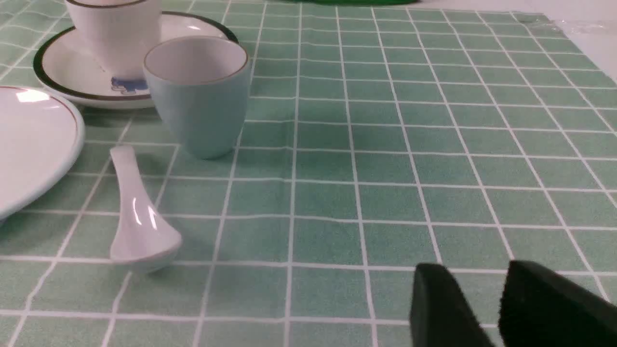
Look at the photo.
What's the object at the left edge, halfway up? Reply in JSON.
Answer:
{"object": "plate"}
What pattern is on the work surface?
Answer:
It has a grid of pale lines on a green background.
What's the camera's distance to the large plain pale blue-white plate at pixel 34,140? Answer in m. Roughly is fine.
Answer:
0.34 m
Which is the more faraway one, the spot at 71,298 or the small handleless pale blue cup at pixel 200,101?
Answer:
the small handleless pale blue cup at pixel 200,101
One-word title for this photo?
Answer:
Tableware
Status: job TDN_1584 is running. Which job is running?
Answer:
The running job is TDN_1584.
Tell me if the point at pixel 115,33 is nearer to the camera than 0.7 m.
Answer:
yep
